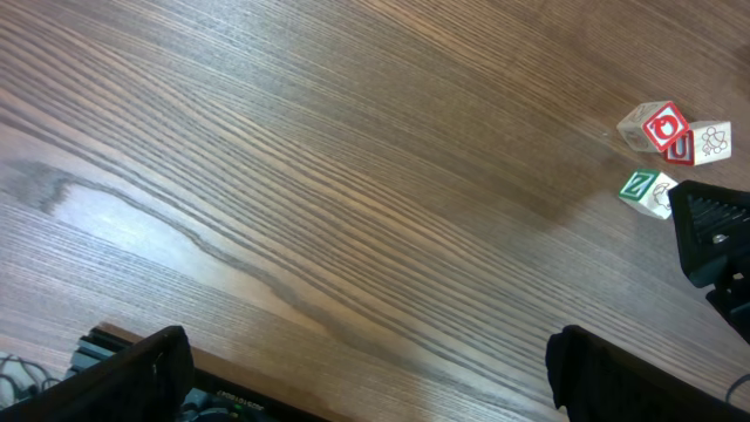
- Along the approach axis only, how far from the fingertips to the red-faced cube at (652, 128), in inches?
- 8.9 inches
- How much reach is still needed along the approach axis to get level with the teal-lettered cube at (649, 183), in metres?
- 0.218 metres
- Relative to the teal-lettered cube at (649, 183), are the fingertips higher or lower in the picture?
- Lower
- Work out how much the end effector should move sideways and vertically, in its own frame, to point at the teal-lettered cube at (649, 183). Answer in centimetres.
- Right by 22.5 centimetres, then down by 4.3 centimetres
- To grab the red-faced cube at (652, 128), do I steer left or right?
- Right
